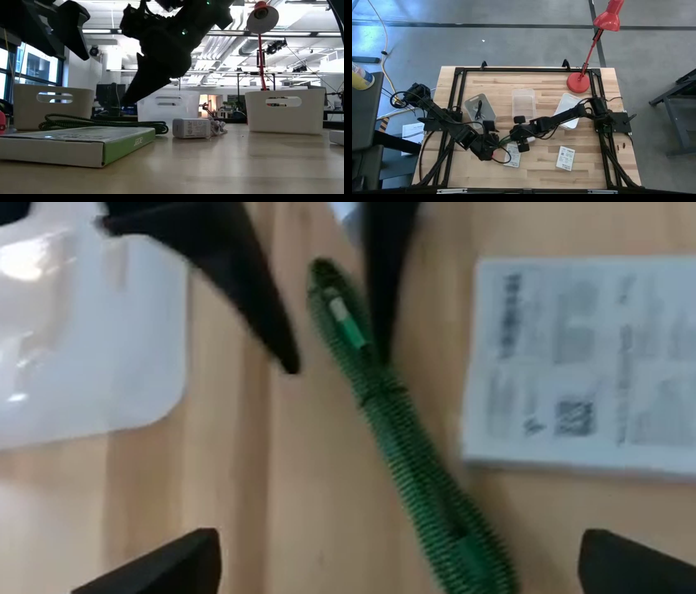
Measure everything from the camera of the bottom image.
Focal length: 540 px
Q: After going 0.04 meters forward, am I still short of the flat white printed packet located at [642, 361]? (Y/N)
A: Y
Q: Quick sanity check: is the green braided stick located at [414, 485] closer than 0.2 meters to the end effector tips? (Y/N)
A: Y
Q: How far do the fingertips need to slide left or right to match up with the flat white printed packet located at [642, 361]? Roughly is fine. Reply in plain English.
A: Around 0.09 meters to the right.
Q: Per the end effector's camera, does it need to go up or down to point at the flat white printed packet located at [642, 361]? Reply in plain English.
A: Up, in its own frame.
